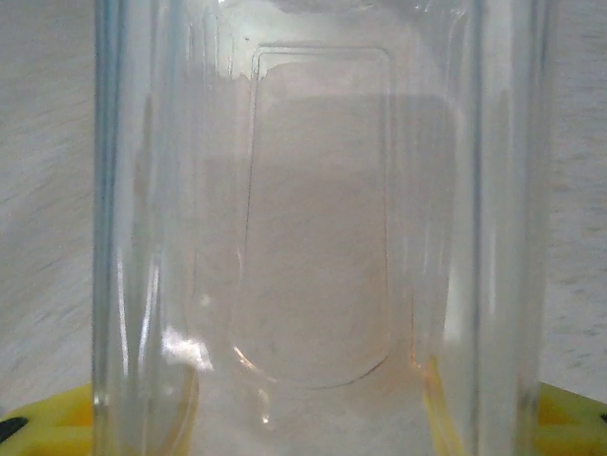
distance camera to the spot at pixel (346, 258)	230 millimeters
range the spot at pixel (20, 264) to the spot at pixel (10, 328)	49 millimeters
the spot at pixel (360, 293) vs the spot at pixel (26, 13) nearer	The spot at pixel (360, 293)
